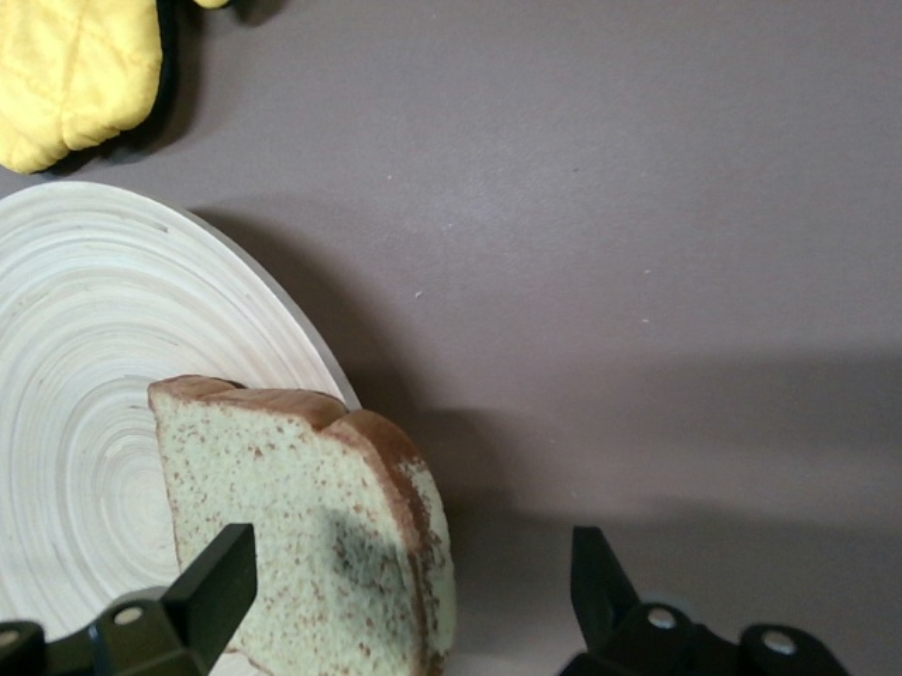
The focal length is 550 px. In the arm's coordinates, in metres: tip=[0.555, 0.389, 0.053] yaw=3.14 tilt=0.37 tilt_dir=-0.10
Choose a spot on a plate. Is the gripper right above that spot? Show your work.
Plate: pixel (127, 295)
Going straight down, the gripper lands at: (418, 538)
Gap right in the image ~ -0.153 m
Gap up in the image ~ 0.076 m
Image right, in the arm's axes = (cos(yaw), sin(yaw)) = (cos(3.14), sin(3.14)) = (-1.000, 0.002)
Image up, in the arm's axes = (-sin(yaw), cos(yaw)) = (-0.002, -1.000)
Move = gap right * image right + gap up * image up = -0.153 * (-1.000, 0.002) + 0.076 * (-0.002, -1.000) = (0.153, -0.076) m
Target = tip + move = (0.555, 0.389) + (0.153, -0.076) = (0.708, 0.313) m
Distance to move = sqrt(0.153**2 + (-0.076)**2) = 0.171 m
Lined up (within 0.02 m)? 0.171 >= 0.02, so no
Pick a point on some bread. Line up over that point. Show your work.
Bread: pixel (333, 486)
Going straight down, the gripper lands at: (418, 538)
Gap right in the image ~ -0.028 m
Gap up in the image ~ 0.014 m
Image right, in the arm's axes = (cos(yaw), sin(yaw)) = (cos(3.14), sin(3.14)) = (-1.000, 0.002)
Image up, in the arm's axes = (-sin(yaw), cos(yaw)) = (-0.002, -1.000)
Move = gap right * image right + gap up * image up = -0.028 * (-1.000, 0.002) + 0.014 * (-0.002, -1.000) = (0.028, -0.014) m
Target = tip + move = (0.555, 0.389) + (0.028, -0.014) = (0.583, 0.375) m
Distance to move = sqrt(0.028**2 + (-0.014)**2) = 0.031 m
Lined up before moving (within 0.02 m)? 0.031 >= 0.02, so no
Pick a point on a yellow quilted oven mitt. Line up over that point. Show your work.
Yellow quilted oven mitt: pixel (79, 59)
Going straight down, the gripper lands at: (418, 538)
Gap right in the image ~ -0.165 m
Gap up in the image ~ 0.176 m
Image right, in the arm's axes = (cos(yaw), sin(yaw)) = (cos(3.14), sin(3.14)) = (-1.000, 0.002)
Image up, in the arm's axes = (-sin(yaw), cos(yaw)) = (-0.002, -1.000)
Move = gap right * image right + gap up * image up = -0.165 * (-1.000, 0.002) + 0.176 * (-0.002, -1.000) = (0.165, -0.176) m
Target = tip + move = (0.555, 0.389) + (0.165, -0.176) = (0.720, 0.213) m
Distance to move = sqrt(0.165**2 + (-0.176)**2) = 0.241 m
Lined up before moving (within 0.02 m)? 0.241 >= 0.02, so no
